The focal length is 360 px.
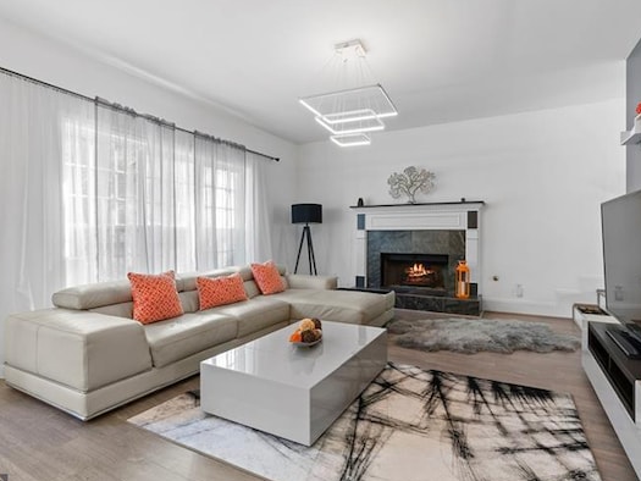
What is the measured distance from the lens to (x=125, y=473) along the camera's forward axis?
1621 millimetres

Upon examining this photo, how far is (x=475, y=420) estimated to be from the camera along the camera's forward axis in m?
2.05

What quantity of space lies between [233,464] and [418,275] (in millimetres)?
4266

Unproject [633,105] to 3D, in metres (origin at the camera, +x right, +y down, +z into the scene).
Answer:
(2.75, -1.19, 3.13)

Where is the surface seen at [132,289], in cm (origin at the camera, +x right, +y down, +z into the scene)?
(-153, 40, 293)

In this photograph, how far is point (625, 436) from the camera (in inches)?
63.7

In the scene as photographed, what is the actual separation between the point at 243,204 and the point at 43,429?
348 cm

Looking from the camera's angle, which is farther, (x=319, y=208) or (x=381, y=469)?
(x=319, y=208)

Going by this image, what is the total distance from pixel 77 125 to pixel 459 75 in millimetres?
3652

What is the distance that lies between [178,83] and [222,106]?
794 millimetres

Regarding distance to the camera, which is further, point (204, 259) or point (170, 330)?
point (204, 259)

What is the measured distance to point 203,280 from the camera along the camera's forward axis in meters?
3.48

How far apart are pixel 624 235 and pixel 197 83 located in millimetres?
3957

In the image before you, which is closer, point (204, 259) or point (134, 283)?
point (134, 283)

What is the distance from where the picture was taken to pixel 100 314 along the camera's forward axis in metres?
2.57

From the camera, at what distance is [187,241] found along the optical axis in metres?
4.21

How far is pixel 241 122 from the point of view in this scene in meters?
5.12

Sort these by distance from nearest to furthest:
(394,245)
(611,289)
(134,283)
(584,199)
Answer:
(611,289), (134,283), (584,199), (394,245)

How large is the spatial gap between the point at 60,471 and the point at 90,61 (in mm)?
3298

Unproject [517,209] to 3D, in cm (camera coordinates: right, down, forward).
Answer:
(269, -42, 488)

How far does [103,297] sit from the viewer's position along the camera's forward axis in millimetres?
2735

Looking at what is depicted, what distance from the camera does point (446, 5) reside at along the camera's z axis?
8.28 ft

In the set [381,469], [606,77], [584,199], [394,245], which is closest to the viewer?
[381,469]
